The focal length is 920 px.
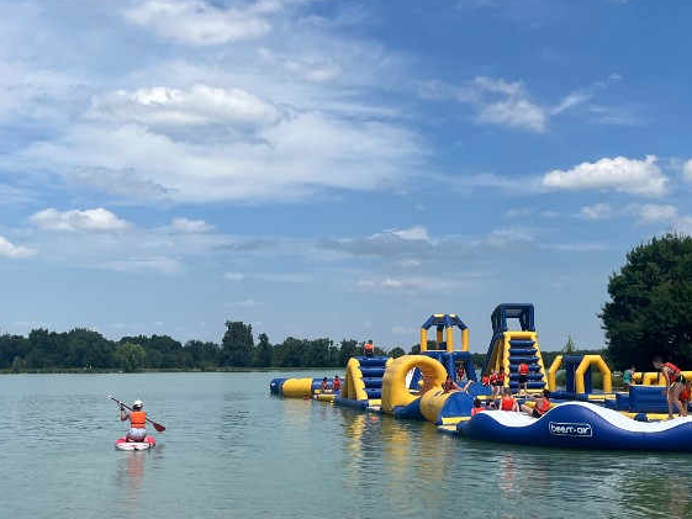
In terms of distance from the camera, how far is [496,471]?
70.5 feet

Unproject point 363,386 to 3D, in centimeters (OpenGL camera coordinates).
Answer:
(92, -656, -4777)

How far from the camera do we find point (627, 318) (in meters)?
72.4

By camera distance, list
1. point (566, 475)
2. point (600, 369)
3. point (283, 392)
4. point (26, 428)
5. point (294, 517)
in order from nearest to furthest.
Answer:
1. point (294, 517)
2. point (566, 475)
3. point (26, 428)
4. point (600, 369)
5. point (283, 392)

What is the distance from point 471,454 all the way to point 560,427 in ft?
8.56

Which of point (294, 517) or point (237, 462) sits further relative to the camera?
point (237, 462)

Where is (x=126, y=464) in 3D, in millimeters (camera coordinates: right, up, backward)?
(-5810, -5471, -25392)

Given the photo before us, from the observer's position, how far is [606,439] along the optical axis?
24.4m

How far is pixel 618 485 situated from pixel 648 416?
395 inches

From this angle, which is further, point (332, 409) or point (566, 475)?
point (332, 409)

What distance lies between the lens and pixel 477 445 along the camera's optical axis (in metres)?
27.4

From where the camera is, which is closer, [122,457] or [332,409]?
[122,457]

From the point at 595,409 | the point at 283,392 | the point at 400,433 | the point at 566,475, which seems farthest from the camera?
the point at 283,392

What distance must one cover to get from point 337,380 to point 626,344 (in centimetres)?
2445

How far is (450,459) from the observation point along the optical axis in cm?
2415

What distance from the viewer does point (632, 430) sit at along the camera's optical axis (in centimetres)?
2409

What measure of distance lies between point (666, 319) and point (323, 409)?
2912 cm

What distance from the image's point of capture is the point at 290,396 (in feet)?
210

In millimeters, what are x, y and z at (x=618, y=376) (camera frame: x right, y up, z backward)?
(23045, -9942, -76196)

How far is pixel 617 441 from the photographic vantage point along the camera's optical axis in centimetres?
2417

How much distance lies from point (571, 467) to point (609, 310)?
54.4 meters

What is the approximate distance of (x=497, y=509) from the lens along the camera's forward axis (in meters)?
16.5

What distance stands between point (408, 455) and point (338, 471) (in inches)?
129
